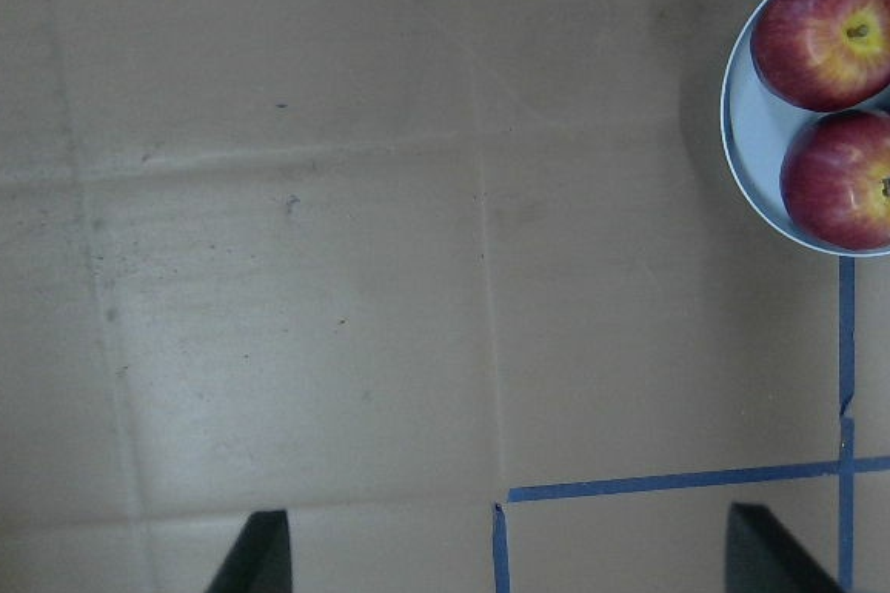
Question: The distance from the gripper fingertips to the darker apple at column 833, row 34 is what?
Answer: ~332mm

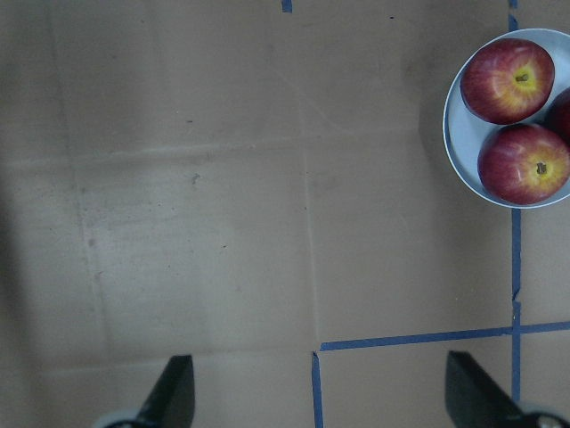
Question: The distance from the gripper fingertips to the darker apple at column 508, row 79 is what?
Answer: ~333mm

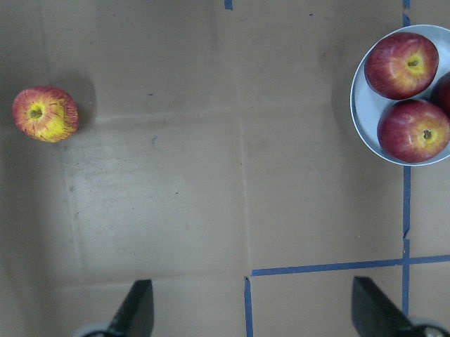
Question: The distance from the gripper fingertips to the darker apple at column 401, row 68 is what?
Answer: ~331mm

